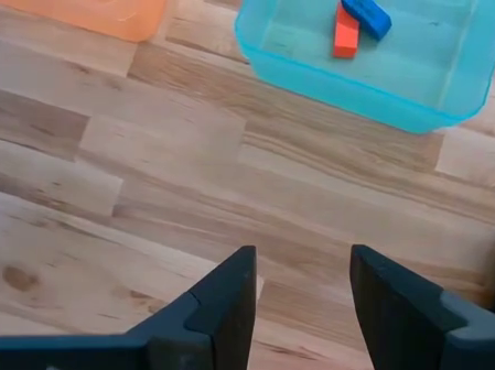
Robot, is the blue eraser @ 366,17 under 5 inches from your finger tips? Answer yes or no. No.
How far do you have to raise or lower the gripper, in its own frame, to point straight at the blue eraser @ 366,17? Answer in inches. 3.8 inches up.
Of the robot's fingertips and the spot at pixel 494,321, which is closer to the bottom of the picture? The spot at pixel 494,321.
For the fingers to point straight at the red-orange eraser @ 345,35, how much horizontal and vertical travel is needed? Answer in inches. 2.0 inches right; 3.2 inches up.
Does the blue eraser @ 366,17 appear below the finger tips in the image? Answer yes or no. No.
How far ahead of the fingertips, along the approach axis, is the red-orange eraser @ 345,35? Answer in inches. About 9.9 inches.
